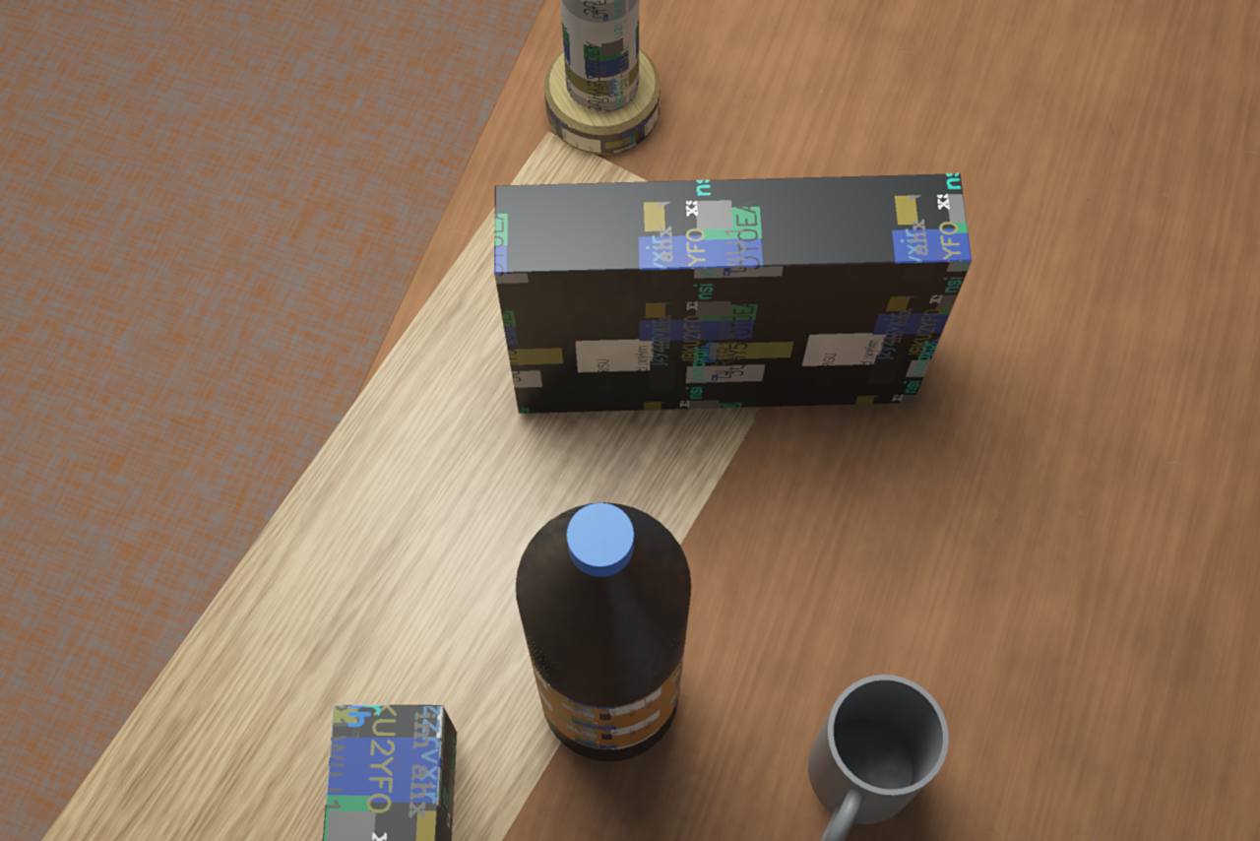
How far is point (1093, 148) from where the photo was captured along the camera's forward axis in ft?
3.757

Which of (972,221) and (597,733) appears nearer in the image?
(597,733)

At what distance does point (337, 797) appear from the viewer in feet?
2.897

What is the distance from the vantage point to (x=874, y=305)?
3.040 ft

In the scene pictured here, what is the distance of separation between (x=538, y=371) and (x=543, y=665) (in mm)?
258

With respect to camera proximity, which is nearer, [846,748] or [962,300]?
[846,748]

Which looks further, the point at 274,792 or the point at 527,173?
the point at 527,173

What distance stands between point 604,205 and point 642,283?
1.96 inches

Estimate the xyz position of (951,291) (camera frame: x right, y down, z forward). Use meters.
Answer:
(0.189, -0.076, 0.912)

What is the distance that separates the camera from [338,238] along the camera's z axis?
6.966 feet

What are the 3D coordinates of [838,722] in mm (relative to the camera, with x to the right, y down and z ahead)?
(130, 189, 967)

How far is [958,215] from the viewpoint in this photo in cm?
89.0

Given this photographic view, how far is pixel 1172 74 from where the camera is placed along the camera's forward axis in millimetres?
1171

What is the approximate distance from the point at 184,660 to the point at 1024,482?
56.5cm

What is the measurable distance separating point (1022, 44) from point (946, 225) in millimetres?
362

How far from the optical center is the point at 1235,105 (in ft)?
3.804

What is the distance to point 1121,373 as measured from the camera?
107.3cm

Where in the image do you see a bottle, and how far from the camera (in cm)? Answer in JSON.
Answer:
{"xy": [605, 627], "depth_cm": 73.5}
